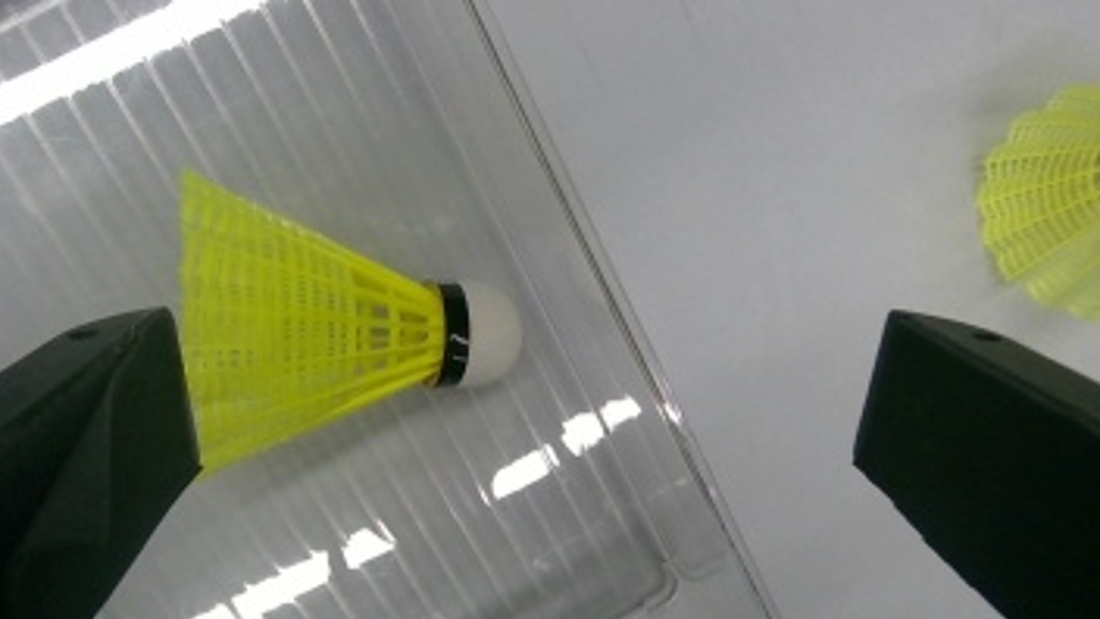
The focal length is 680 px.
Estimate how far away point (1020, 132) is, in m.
0.19
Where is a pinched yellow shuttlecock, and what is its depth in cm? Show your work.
Pixel: (1070, 192)
Edge pixels: (1068, 89), (1068, 307)
Size in pixels = 307 - 89 = 218 px
True size: about 6.2 cm
Depth = focal length * true size / size in pixels = 680 * 6.2 / 218 = 19.3 cm
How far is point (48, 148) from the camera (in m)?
0.16
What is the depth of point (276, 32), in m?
0.17
